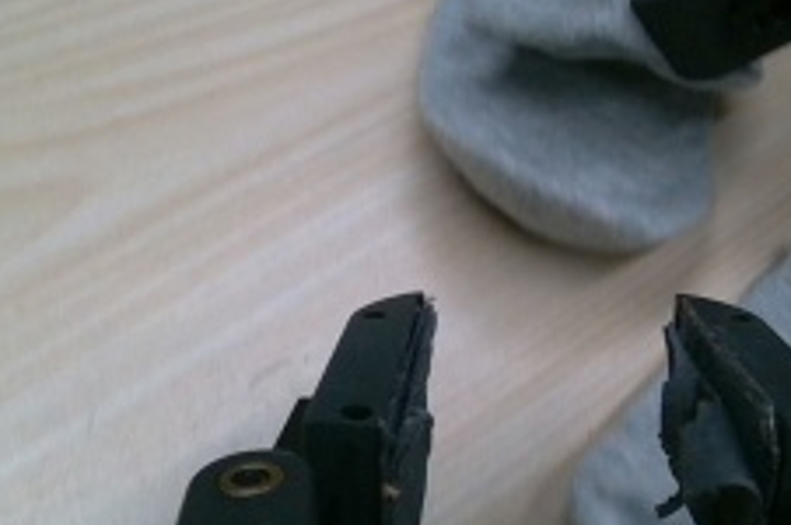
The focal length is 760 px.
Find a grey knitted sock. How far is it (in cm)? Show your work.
Position in the image: (565, 124)
Edges: (432, 22), (708, 181)
Size in pixels = √((708 − 432)² + (181 − 22)²) = 319 px
Actual size ≈ 7.9 cm
Distance = focal length × actual size ÷ size in pixels = 760 × 7.9 ÷ 319 = 18.8 cm
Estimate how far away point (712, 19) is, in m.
0.151
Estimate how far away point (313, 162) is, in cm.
17.3
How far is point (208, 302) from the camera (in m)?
0.150
